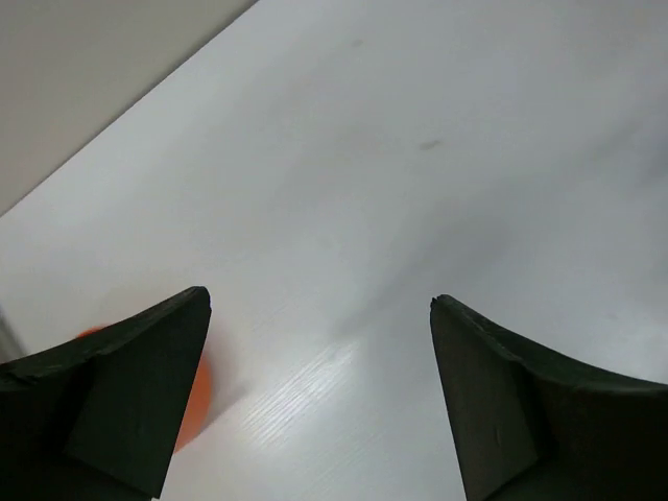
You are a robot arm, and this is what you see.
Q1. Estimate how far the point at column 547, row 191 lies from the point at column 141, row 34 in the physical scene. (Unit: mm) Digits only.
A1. 504

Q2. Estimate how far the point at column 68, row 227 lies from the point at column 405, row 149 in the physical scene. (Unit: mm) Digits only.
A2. 439

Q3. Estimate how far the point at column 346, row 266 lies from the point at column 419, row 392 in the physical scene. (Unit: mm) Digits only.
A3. 162

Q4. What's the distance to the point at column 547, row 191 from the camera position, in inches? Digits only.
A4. 18.5

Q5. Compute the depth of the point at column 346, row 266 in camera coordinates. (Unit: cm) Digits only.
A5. 47.9

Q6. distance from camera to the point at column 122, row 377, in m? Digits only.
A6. 0.091

